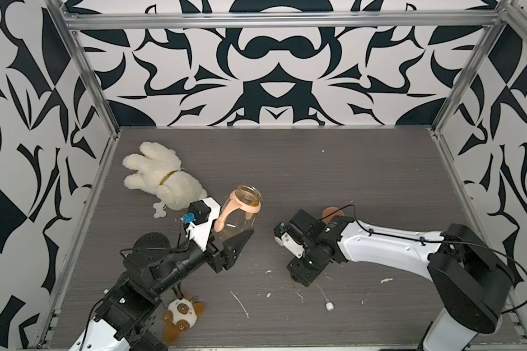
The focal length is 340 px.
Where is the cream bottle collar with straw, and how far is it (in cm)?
(329, 305), 83.5 cm
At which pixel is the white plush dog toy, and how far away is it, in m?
(159, 173), 0.980 m
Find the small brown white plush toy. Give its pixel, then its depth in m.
(182, 314), 0.805 m
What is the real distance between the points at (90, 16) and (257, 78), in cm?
50.9
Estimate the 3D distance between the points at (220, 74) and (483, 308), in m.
0.917
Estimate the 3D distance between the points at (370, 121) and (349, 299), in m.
0.668
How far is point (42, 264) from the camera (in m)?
0.897
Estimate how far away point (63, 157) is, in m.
0.983
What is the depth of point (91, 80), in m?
1.085
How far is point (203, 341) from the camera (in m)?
0.805
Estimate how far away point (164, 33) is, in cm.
99.3
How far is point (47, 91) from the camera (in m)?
0.902
